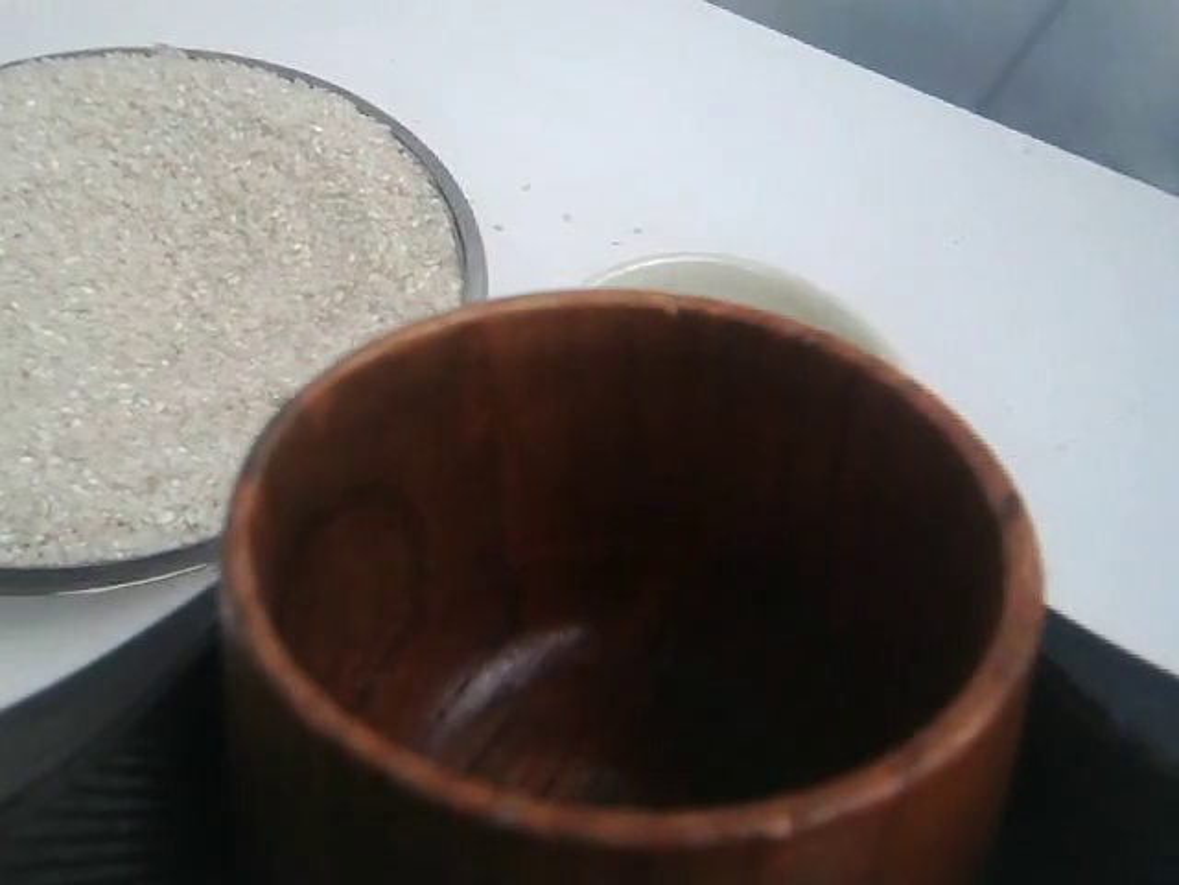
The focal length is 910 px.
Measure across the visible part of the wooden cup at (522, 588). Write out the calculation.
Physical size ≈ 7.0 cm
Edge pixels: (221, 588), (1039, 588)
Apparent size = 1039 − 221 = 818 px
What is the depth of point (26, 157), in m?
0.33
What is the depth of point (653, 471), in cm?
11.8
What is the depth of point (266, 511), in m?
0.09
